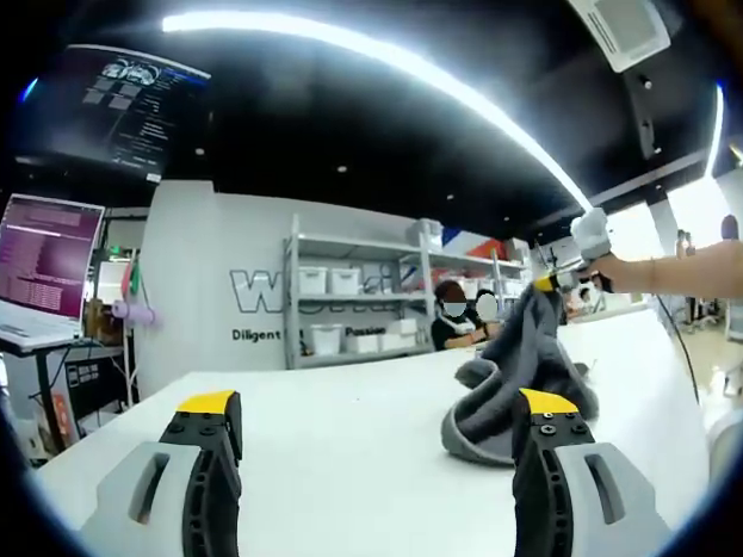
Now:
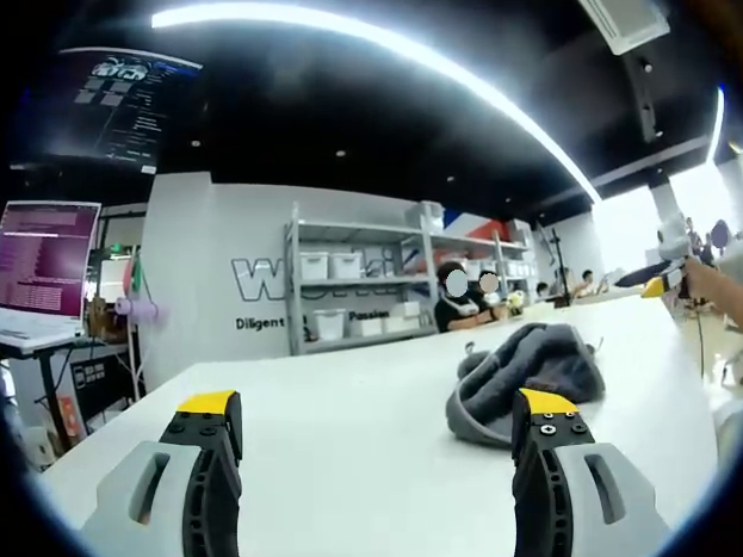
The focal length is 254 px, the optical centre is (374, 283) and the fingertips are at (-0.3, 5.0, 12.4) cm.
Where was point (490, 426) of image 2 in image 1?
[482, 445]
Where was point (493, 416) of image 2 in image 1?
[485, 435]
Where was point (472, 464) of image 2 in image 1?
[466, 479]
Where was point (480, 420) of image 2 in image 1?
[472, 439]
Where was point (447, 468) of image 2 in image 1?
[442, 482]
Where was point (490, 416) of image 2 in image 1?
[483, 435]
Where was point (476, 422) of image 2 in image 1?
[468, 442]
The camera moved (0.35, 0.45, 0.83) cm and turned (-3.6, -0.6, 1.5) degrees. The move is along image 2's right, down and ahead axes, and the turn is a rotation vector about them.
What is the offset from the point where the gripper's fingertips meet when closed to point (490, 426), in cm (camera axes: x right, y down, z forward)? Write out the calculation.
Match in image 1: (482, 445)
Lens distortion: too large to triangulate
Estimated depth ~ 21.5 cm
Right of the camera ~ 12.2 cm
Down from the camera ~ 15.0 cm
Offset = (right, down, depth) - fingertips = (12.2, 15.0, 21.5) - (-0.3, 5.0, 12.4) = (12.5, 10.0, 9.1) cm
Between the fingers? no
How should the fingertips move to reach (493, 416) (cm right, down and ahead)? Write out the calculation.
Match in image 1: (485, 435)
Lens distortion: too large to triangulate
Estimated depth ~ 22.6 cm
Right of the camera ~ 12.9 cm
Down from the camera ~ 14.5 cm
Offset = (right, down, depth) - fingertips = (12.9, 14.5, 22.6) - (-0.3, 5.0, 12.4) = (13.2, 9.5, 10.2) cm
Between the fingers? no
